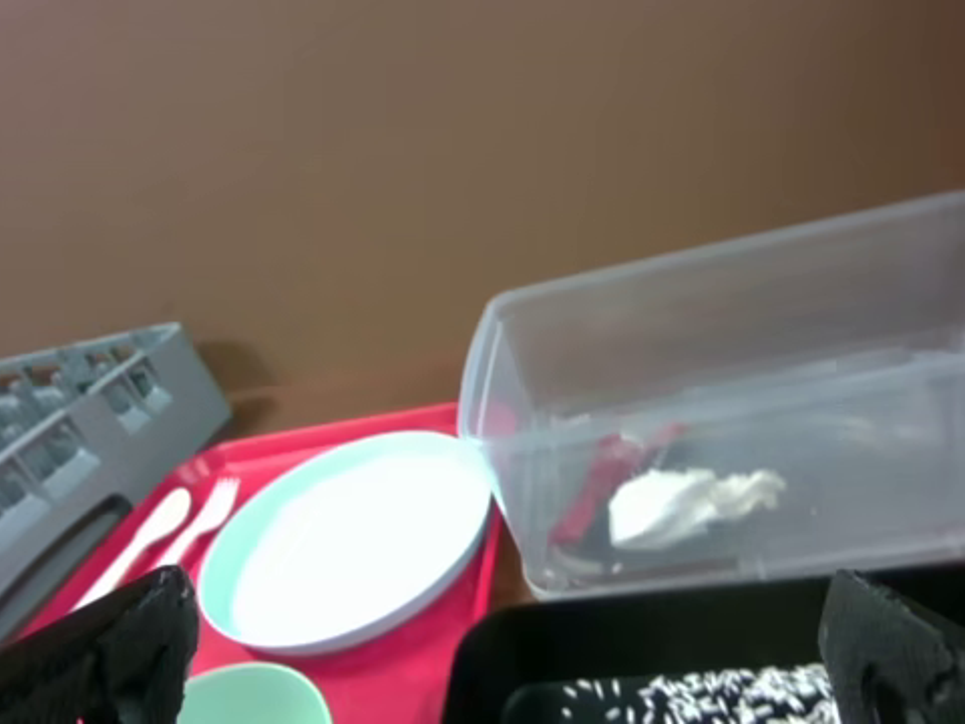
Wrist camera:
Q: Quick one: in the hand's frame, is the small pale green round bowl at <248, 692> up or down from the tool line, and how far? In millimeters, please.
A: 168 down
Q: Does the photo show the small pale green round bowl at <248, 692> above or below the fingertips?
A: below
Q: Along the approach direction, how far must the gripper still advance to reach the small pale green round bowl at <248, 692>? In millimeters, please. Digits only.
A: 116
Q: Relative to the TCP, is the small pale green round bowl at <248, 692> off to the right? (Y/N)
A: N
